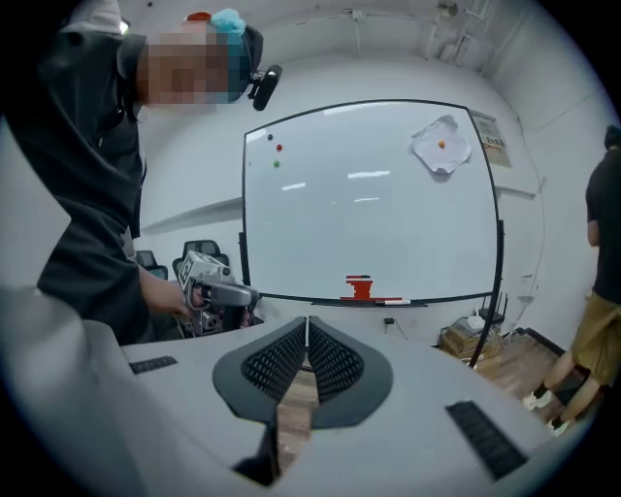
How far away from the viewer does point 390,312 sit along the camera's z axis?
1043 millimetres

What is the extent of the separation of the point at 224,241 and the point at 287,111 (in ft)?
4.229

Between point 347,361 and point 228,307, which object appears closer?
point 347,361

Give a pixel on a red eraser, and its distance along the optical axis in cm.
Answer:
(359,287), 58.1 cm

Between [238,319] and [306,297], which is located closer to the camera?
[238,319]

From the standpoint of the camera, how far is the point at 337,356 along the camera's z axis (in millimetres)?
74

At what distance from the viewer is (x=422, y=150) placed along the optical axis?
1.501 ft

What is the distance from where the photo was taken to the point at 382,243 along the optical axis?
1.790 feet

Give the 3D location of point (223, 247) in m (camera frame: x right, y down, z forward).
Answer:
(-0.819, 0.001, 1.267)

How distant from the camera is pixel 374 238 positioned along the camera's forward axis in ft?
1.822

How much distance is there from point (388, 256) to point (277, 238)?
0.493 m

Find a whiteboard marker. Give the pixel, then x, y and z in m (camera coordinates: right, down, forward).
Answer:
(389,302), at (0.318, 0.224, 0.533)

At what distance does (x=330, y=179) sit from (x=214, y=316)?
1.997ft

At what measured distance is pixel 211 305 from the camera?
228 mm

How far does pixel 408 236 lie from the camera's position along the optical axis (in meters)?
0.514

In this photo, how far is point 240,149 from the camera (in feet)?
3.613

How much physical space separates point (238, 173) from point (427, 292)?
1.511 m

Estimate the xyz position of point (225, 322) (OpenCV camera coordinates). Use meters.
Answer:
(-0.160, 0.142, 0.236)

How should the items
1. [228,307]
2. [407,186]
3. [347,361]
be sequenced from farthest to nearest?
1. [407,186]
2. [228,307]
3. [347,361]
